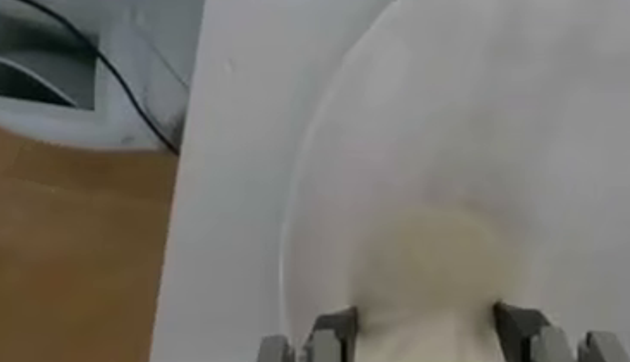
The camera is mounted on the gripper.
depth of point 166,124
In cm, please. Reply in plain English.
Along the camera's viewing axis, point 166,124 is 84.3 cm out.

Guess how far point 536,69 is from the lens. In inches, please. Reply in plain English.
From where the picture was taken, point 536,69 is about 9.5 in away.

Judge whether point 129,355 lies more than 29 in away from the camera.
yes

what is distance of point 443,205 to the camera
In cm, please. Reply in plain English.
Point 443,205 sits 24.8 cm from the camera.

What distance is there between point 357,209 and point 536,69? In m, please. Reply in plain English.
The distance separating point 357,209 and point 536,69 is roughly 0.101 m.

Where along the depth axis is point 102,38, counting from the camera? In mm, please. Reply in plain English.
Point 102,38 has a depth from the camera of 819 mm.

